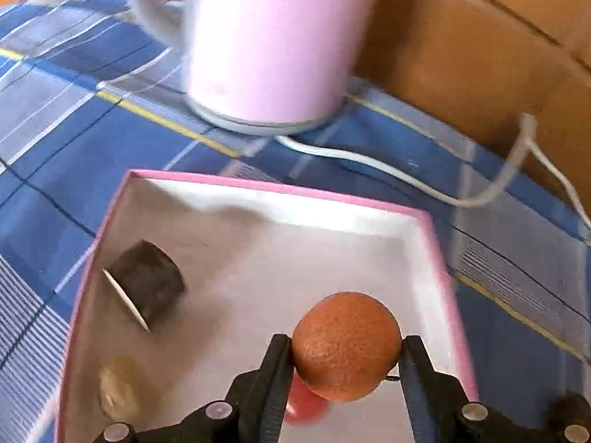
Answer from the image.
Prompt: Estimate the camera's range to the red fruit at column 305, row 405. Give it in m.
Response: 0.143 metres

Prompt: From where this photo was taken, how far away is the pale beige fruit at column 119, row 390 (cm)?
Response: 11.4 centimetres

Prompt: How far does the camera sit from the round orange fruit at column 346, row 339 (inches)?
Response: 4.0 inches

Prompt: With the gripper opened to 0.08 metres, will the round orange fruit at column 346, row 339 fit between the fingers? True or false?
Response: True

